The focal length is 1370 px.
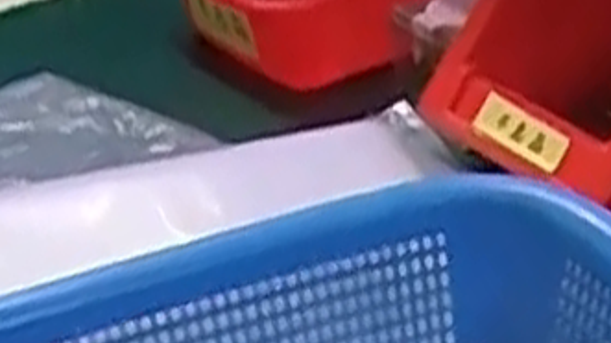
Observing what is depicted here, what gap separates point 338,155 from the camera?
615 millimetres

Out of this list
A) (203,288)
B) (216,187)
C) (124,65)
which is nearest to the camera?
(203,288)

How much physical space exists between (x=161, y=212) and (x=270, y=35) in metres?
0.12

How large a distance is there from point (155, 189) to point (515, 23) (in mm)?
170

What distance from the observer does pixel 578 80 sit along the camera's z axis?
0.63 meters

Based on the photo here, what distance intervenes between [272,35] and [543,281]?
26.4 centimetres

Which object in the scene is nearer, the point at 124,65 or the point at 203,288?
the point at 203,288

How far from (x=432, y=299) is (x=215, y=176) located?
6.15 inches

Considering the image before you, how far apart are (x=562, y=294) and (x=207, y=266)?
0.12m

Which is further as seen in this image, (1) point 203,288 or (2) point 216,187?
(2) point 216,187

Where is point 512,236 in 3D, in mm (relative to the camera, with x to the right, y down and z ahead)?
(68, 21, 447)

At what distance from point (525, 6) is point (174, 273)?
0.23 metres

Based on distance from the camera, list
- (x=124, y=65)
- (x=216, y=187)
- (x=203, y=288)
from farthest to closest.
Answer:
(x=124, y=65) → (x=216, y=187) → (x=203, y=288)

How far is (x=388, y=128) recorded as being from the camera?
2.058 ft

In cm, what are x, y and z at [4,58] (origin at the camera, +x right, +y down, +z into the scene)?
(-16.9, -6.4, 80.2)

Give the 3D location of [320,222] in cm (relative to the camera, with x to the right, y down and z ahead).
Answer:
(0.5, 1.6, 44.5)

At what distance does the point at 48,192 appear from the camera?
1.871 feet

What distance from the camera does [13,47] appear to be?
32.28 inches

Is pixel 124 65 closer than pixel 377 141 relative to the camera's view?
No

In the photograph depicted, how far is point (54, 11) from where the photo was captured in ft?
2.77

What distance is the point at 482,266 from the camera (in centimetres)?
45.7

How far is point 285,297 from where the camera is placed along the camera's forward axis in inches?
17.34

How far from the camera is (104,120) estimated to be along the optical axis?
0.67m
